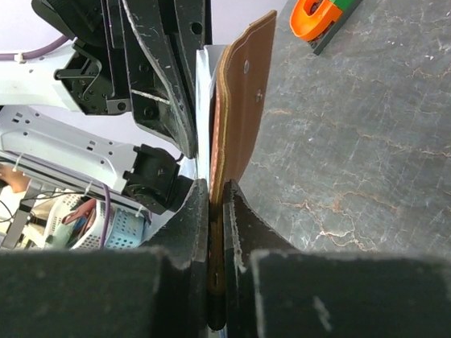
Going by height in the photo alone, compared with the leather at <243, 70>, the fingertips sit lower.
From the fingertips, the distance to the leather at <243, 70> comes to 4.9 centimetres.
